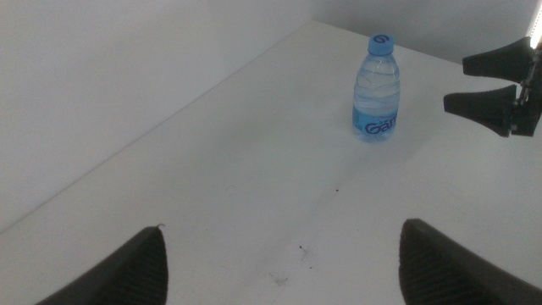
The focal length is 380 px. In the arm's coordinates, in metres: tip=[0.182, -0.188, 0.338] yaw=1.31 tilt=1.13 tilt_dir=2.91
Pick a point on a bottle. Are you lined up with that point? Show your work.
Bottle: at (377, 87)
Going straight down, the gripper lands: below the picture
Error right in the picture ≈ 0.122 m
Error up in the picture ≈ 0.350 m
Picture right, in the arm's axes = (cos(yaw), sin(yaw)) = (cos(1.31), sin(1.31)) = (0.258, 0.966)
Picture up, in the arm's axes = (-sin(yaw), cos(yaw)) = (-0.966, 0.258)
Move = error right × picture right + error up × picture up = 0.122 × (0.258, 0.966) + 0.350 × (-0.966, 0.258) = (-0.307, 0.208) m
Target = tip + move = (0.182, -0.188) + (-0.307, 0.208) = (-0.125, 0.020) m
Distance to move = √((-0.307)² + 0.208²) = 0.371 m
Lined up (within 0.02 m)? 0.371 ≥ 0.02, so no
